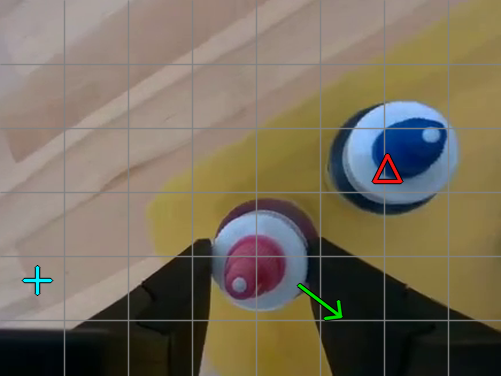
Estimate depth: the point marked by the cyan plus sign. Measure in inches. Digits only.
8.8
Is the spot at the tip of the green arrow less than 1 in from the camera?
no
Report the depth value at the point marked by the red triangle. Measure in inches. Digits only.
4.0
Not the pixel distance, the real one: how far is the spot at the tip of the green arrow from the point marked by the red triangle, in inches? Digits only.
1.9
